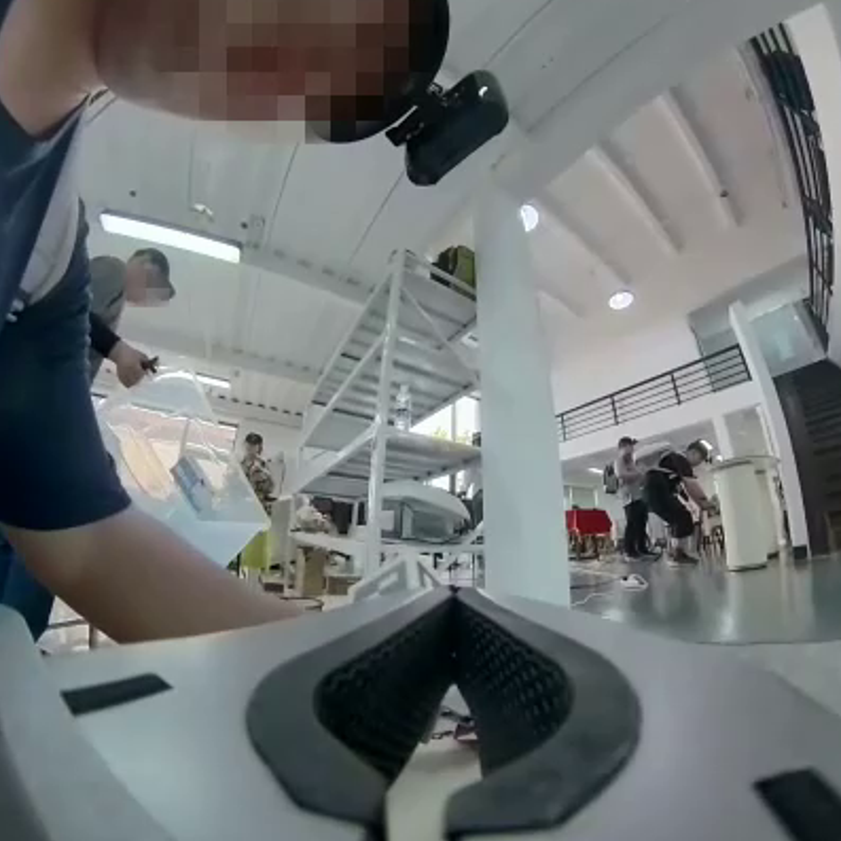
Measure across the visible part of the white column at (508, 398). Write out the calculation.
True size ~ 30.9 cm
Endpoints: (480, 400), (552, 397)
Size in pixels = sqrt((552 - 480)**2 + (400 - 397)**2) = 72 px
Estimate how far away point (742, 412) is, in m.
4.964
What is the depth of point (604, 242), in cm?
554.2
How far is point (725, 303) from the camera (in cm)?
547.9
